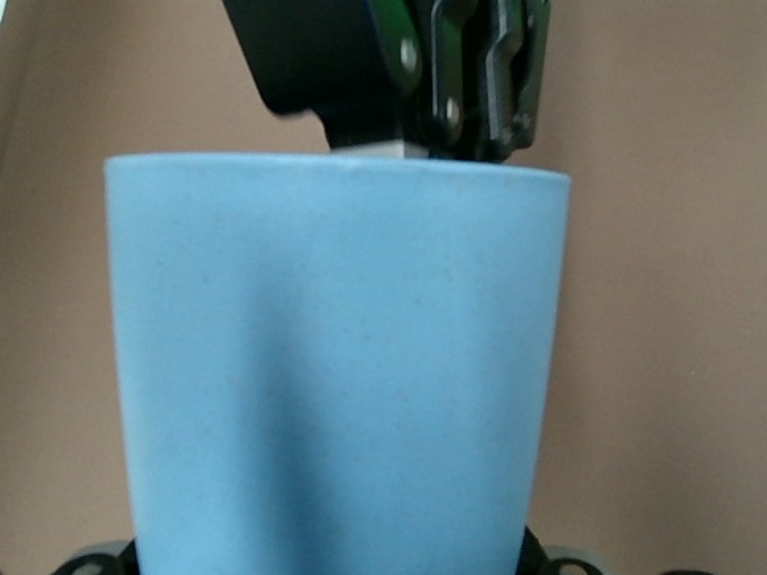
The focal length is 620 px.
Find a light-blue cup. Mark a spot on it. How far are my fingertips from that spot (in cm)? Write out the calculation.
Where the fingertips would meet: pixel (346, 500), depth ≈ 16.4 cm
Light-blue cup: pixel (333, 320), depth ≈ 9.4 cm
Forward = object depth - fingertip depth = 9.4 - 16.4 = -7.0 cm
Right of the fingertips ≈ 0.2 cm
Down from the fingertips ≈ -5.4 cm
Straight-line distance = √(forward² + right² + down²) = √((-7.0)² + 0.2² + (-5.4)²) = 8.8 cm
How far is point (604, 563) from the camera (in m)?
0.424
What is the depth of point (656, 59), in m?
0.523
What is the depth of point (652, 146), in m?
0.504
